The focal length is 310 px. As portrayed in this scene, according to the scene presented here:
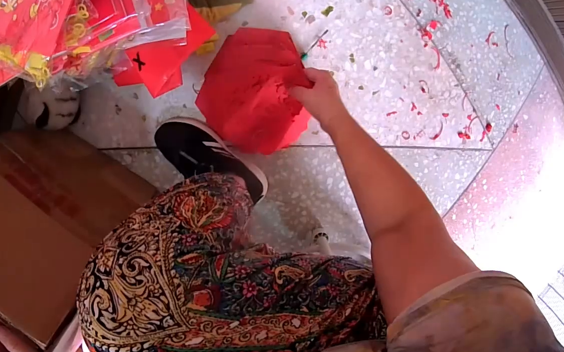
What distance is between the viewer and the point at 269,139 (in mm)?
517

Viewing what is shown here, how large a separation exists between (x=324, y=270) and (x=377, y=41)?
1.457 feet

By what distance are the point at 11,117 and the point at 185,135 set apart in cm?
45.3

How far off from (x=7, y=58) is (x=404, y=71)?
64.1cm

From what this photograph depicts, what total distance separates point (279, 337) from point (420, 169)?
51.5 cm

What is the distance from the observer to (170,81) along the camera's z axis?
0.41 meters

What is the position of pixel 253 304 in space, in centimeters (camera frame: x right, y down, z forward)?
(-1.9, 9.5, 21.3)

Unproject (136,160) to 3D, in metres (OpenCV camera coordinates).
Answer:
(-0.291, -0.030, 0.572)

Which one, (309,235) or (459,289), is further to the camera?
(309,235)

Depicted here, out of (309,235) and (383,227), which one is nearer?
(383,227)

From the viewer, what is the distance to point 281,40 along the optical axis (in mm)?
471

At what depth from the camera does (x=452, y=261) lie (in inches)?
8.99

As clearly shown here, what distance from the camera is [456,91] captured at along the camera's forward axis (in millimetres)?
570

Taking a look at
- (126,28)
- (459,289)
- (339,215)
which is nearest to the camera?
(459,289)

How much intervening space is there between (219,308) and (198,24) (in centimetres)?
37.8

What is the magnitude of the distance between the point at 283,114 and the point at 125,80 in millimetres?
276

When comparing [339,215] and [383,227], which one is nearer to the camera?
[383,227]

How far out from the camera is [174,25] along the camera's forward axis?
385 mm

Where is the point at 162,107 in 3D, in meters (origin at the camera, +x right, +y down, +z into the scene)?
(-0.224, -0.131, 0.543)

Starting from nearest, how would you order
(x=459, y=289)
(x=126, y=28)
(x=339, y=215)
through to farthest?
(x=459, y=289), (x=126, y=28), (x=339, y=215)

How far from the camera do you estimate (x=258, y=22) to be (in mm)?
511

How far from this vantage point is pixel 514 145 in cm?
62.2

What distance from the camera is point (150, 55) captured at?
402mm
